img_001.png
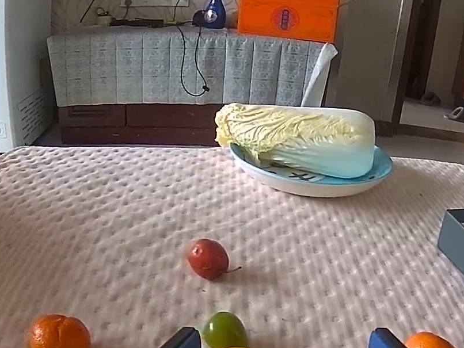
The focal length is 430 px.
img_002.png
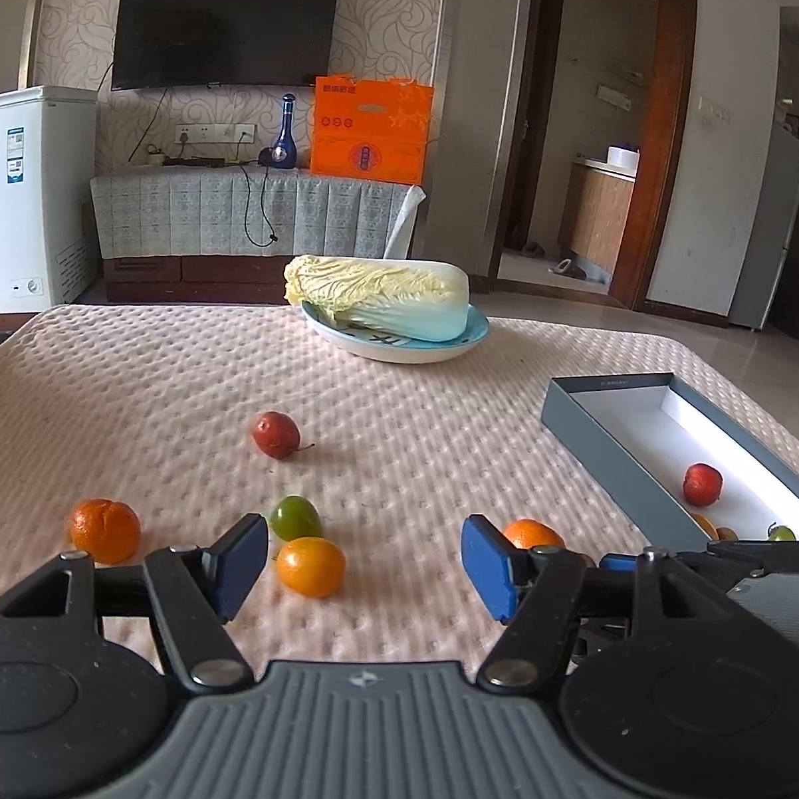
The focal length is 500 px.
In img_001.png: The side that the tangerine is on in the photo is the left.
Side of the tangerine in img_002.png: left.
